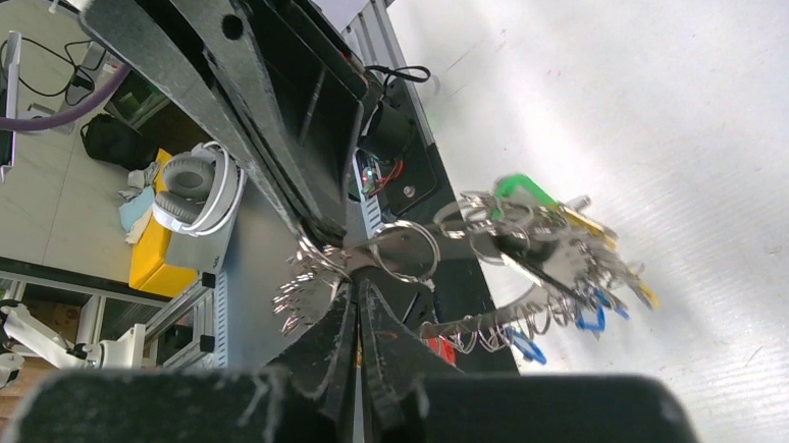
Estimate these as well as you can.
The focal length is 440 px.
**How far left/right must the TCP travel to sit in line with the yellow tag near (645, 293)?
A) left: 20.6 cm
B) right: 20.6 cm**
B) right: 20.6 cm

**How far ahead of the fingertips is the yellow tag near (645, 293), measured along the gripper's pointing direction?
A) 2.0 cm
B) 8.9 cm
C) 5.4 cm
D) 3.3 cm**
B) 8.9 cm

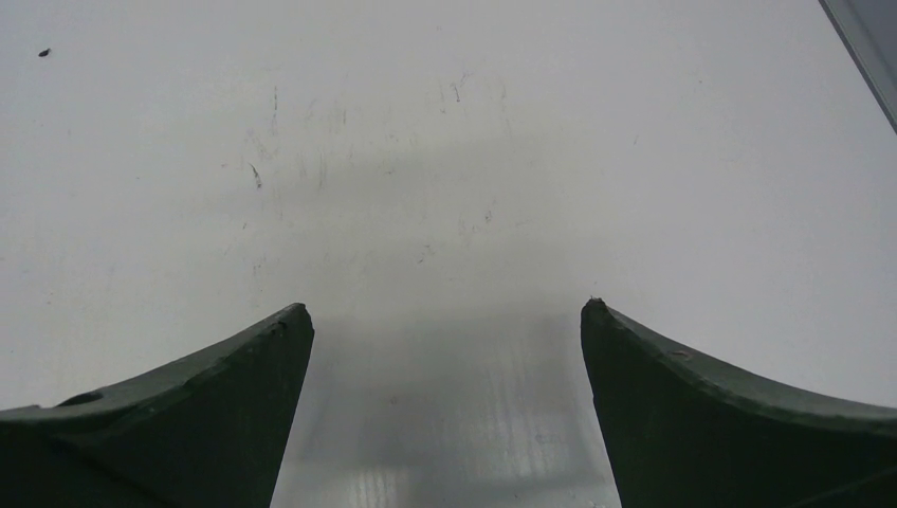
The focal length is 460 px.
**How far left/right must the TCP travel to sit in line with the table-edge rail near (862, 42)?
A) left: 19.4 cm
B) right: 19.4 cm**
B) right: 19.4 cm

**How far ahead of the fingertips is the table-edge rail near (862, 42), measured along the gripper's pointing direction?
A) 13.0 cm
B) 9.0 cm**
A) 13.0 cm

